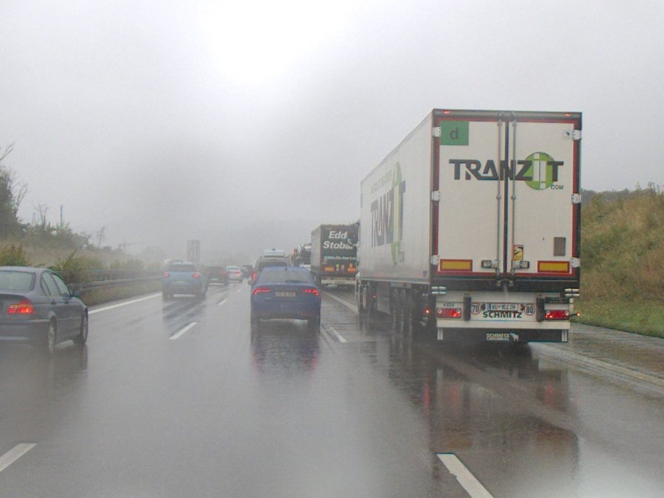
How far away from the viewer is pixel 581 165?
56.7 feet

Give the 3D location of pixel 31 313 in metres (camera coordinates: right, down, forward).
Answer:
(-4.51, 0.92, 14.84)

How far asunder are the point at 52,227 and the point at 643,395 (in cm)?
995

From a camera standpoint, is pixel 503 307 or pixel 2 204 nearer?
pixel 2 204

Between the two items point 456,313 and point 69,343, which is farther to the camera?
point 456,313

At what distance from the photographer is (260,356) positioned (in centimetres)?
2401

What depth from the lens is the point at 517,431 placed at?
17.0m

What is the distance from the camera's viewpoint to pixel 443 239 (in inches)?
673

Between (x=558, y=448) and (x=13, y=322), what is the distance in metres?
9.18

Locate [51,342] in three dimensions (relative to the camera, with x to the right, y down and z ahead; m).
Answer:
(-4.41, 1.40, 15.60)

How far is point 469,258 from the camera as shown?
1708 cm

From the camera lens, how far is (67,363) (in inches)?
590

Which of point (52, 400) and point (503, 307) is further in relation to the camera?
point (503, 307)

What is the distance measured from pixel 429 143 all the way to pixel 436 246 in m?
1.67

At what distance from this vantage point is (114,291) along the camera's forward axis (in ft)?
136

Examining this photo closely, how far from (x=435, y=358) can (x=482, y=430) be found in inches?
55.8

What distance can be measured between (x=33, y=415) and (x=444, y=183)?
760cm

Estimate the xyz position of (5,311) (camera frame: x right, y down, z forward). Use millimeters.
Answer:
(-4913, 892, 14901)

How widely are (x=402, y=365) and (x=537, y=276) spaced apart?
2.72 metres

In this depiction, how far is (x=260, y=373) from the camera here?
940 inches

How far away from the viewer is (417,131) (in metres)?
19.4
